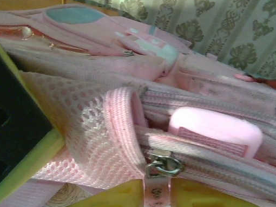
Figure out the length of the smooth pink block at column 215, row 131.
Maybe 3.5 cm.
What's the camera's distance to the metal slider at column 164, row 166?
7.9 cm.
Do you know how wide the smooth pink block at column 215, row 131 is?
Just about 1.3 cm.
